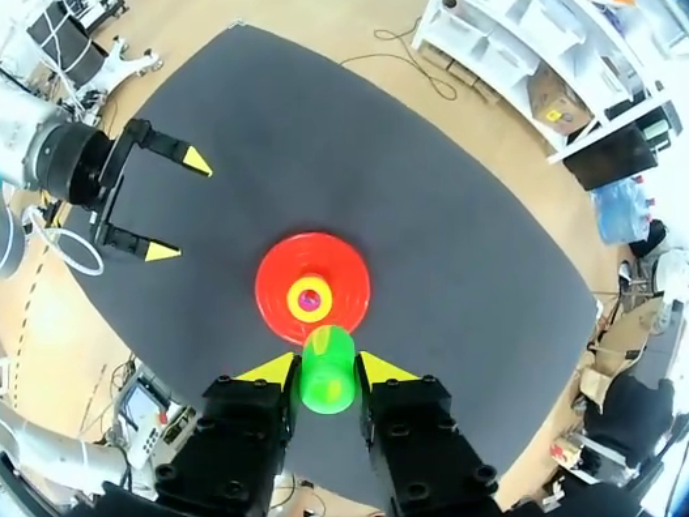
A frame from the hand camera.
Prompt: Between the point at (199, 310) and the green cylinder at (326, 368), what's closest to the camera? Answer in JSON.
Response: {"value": "green cylinder at (326, 368)"}

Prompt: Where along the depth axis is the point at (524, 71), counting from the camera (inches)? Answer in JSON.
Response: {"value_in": 36.3}

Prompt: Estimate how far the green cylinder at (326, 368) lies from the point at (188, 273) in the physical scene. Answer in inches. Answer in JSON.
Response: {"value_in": 15.3}

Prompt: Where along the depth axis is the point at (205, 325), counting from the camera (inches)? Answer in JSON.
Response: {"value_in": 15.7}

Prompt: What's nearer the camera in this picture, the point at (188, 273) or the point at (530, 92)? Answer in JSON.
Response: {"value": "point at (188, 273)"}

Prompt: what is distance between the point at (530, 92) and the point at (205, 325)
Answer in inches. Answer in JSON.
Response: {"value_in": 72.4}

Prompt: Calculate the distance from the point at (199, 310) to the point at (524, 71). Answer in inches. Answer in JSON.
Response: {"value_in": 64.0}

